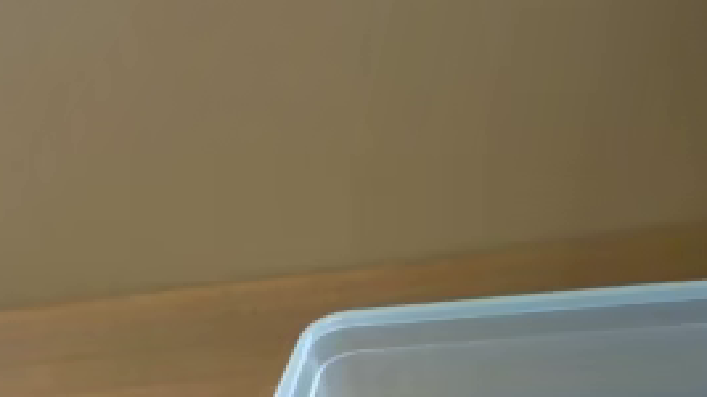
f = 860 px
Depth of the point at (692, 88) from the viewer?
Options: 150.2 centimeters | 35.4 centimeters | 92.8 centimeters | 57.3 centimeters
57.3 centimeters
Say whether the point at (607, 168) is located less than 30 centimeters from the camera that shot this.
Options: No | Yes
No
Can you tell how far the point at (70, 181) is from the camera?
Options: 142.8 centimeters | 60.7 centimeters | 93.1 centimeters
60.7 centimeters
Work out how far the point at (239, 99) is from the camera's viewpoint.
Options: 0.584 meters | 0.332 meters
0.584 meters
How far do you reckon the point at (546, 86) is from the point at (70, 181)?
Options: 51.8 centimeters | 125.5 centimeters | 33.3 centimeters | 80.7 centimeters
33.3 centimeters
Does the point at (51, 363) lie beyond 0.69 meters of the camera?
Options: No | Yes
No
